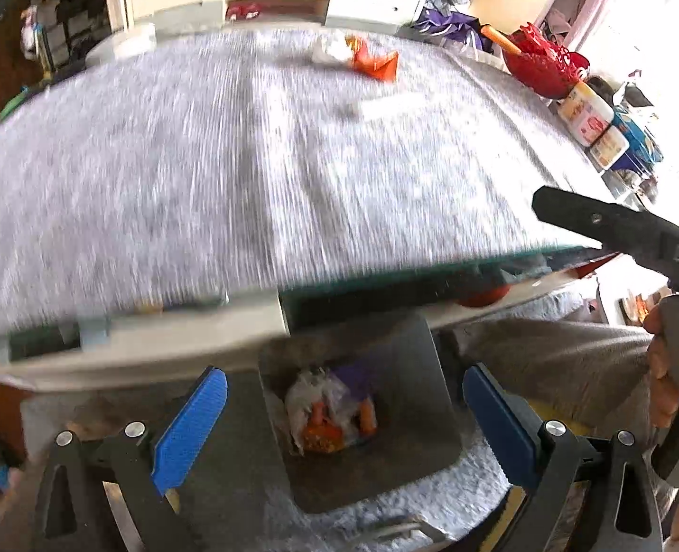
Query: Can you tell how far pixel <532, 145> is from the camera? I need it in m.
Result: approx. 0.279 meters
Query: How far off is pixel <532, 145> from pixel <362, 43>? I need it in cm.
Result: approx. 23.8 centimeters
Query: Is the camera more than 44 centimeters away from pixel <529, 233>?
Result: no
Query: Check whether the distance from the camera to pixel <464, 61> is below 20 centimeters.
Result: no
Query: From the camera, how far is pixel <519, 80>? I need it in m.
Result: approx. 0.417 meters
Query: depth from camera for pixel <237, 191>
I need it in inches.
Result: approx. 6.6 inches
